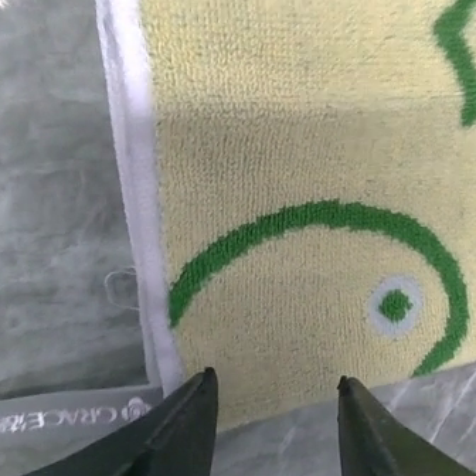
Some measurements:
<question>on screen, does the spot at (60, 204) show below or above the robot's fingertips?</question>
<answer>Above</answer>
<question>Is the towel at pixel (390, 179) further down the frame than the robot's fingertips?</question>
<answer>No</answer>
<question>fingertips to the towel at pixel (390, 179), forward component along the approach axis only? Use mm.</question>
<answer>~52 mm</answer>
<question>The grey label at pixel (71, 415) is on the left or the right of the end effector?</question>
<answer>Left</answer>
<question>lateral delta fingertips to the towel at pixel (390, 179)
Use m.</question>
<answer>0.032 m to the right</answer>
